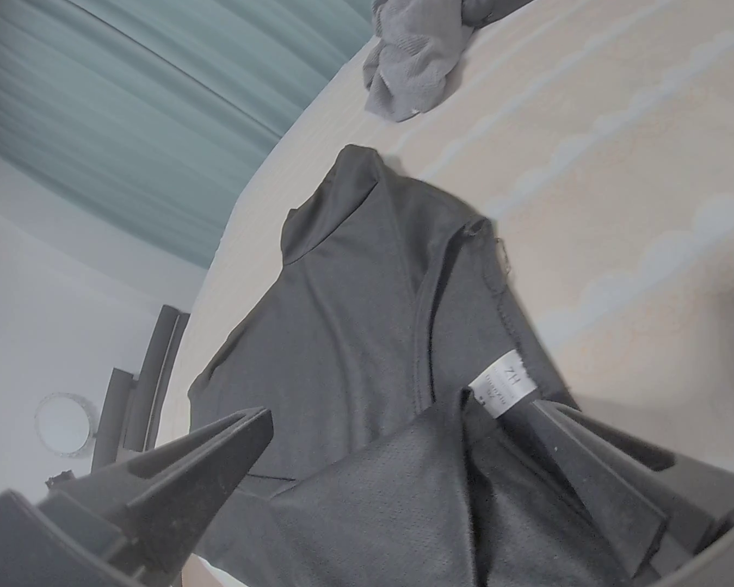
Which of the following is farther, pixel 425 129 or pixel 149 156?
pixel 149 156

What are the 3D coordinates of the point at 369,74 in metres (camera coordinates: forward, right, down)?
(0.355, -0.002, -0.329)

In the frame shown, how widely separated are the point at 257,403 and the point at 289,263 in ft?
0.532

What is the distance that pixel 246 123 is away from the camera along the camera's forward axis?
141.5cm

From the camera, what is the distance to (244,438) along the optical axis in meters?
0.081

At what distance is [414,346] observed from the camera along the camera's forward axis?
155 mm

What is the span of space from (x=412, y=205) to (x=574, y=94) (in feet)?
0.440

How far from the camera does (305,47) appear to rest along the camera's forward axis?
1077 millimetres

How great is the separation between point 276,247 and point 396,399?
1.174 feet

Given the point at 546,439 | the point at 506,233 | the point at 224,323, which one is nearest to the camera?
the point at 546,439

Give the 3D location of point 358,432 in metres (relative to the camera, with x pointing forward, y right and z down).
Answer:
(0.162, -0.006, 0.084)

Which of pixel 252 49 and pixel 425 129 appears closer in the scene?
pixel 425 129

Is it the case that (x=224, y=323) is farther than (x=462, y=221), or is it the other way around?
(x=224, y=323)

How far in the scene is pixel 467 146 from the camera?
0.611 ft

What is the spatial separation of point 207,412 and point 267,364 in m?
0.232

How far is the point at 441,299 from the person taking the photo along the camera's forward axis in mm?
154

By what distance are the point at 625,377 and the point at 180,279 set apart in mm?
2860

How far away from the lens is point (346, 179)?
270 millimetres

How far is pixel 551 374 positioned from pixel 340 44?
1.583 metres

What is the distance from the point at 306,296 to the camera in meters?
0.278

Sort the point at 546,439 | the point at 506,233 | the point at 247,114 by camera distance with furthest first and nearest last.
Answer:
the point at 247,114 → the point at 506,233 → the point at 546,439

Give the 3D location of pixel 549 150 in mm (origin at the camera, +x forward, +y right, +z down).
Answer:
(130, 104, -81)

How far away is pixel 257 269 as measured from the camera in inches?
19.18
